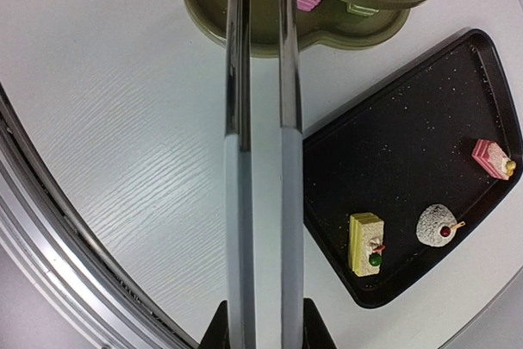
Query: What's the sideways correction so the jaws line up with the pink cake at [488, 154], in centimetres?
Result: right by 28.8
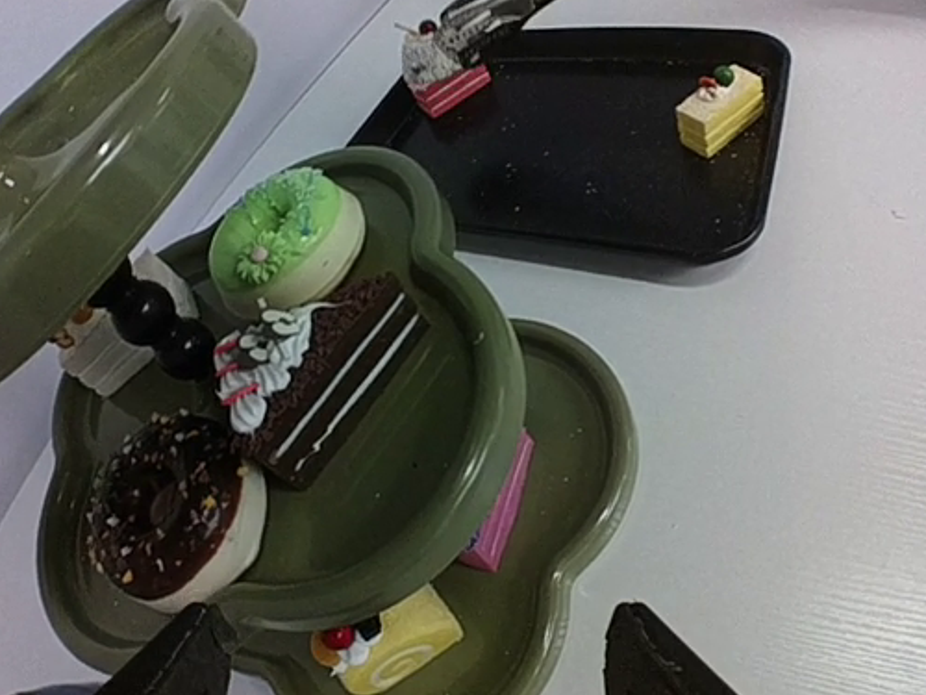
Query: What's the sideways correction so the jaws line up with the yellow cake at [725, 106], in centimetres?
Result: right by 19.9
